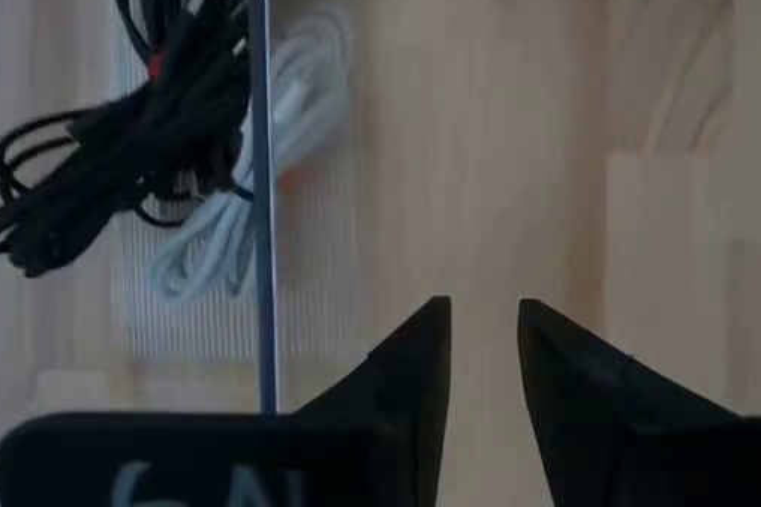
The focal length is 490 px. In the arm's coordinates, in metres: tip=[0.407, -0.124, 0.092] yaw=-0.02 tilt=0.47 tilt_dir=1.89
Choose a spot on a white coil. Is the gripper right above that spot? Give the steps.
White coil: pixel (288, 102)
Going straight down, the gripper lands at: (512, 308)
Error right in the image ≈ -0.099 m
Error up in the image ≈ 0.092 m
Image right, in the arm's axes = (cos(yaw), sin(yaw)) = (cos(-0.02), sin(-0.02)) = (1.000, -0.020)
Image up, in the arm's axes = (-sin(yaw), cos(yaw)) = (0.020, 1.000)
Move = error right × image right + error up × image up = -0.099 × (1.000, -0.020) + 0.092 × (0.020, 1.000) = (-0.097, 0.094) m
Goal = tip + move = (0.407, -0.124) + (-0.097, 0.094) = (0.310, -0.030) m
Distance to move = √((-0.097)² + 0.094²) = 0.135 m
Lined up (within 0.02 m)? 0.135 ≥ 0.02, so no
